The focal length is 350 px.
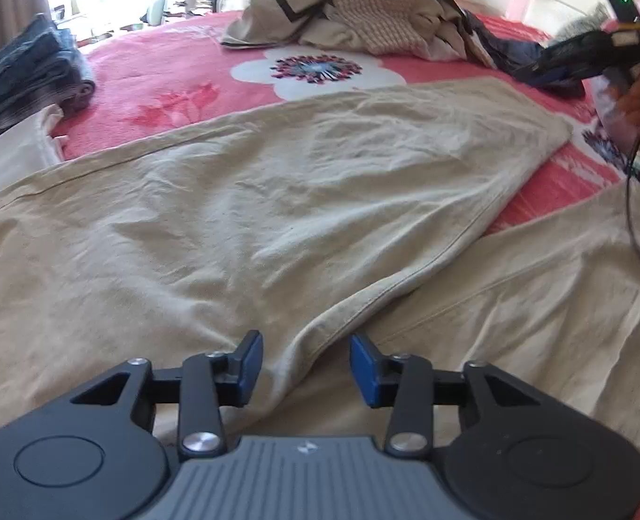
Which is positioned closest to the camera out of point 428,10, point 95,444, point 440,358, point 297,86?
point 95,444

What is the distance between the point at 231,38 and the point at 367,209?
0.49 m

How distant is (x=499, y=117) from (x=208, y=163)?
0.36 meters

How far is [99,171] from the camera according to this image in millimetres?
234

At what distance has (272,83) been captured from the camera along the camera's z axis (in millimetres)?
399

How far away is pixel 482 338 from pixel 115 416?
0.18 meters

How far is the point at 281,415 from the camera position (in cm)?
14.3

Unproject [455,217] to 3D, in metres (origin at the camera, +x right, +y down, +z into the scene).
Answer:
(0.095, -0.030, 0.231)

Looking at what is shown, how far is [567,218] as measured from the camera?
26.2 cm

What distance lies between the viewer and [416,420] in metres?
0.07

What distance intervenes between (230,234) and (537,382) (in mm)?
210

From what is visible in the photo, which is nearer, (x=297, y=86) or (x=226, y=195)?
(x=226, y=195)

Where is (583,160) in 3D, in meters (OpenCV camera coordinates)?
(0.360, -0.134, 0.364)

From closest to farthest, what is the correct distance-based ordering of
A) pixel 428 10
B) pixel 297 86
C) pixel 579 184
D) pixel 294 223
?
pixel 294 223 → pixel 579 184 → pixel 297 86 → pixel 428 10

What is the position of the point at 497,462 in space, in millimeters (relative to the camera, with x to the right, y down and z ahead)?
(34, 38, 52)

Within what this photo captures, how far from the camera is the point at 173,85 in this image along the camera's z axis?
0.40 meters

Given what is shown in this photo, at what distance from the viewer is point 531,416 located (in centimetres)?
6.2

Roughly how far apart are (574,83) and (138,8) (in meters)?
2.49

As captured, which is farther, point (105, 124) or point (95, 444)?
point (105, 124)

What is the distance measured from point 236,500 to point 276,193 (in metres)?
0.22

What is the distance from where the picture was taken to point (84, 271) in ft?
0.58

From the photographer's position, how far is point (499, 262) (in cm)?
22.0

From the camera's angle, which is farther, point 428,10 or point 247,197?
point 428,10
